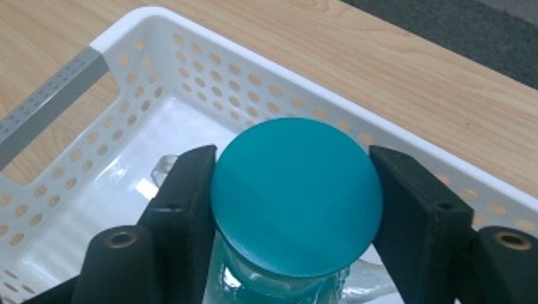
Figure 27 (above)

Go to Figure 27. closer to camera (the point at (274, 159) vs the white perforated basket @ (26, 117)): The point at (274, 159).
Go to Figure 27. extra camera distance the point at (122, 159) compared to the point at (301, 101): 4.7 cm.
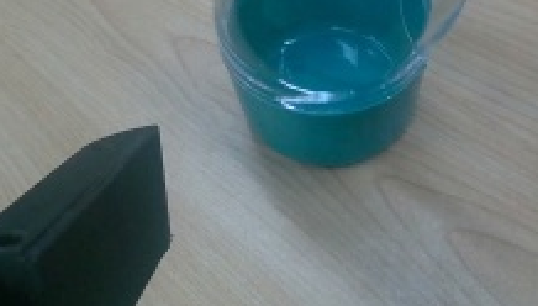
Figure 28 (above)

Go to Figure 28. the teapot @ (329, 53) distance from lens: 14.0 cm.
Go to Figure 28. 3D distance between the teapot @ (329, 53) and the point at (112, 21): 11.9 cm.
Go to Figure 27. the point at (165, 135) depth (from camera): 26.0 cm.
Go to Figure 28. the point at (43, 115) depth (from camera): 20.7 cm.
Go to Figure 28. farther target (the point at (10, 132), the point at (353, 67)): The point at (10, 132).
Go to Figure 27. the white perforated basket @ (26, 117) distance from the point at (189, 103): 11.1 cm.
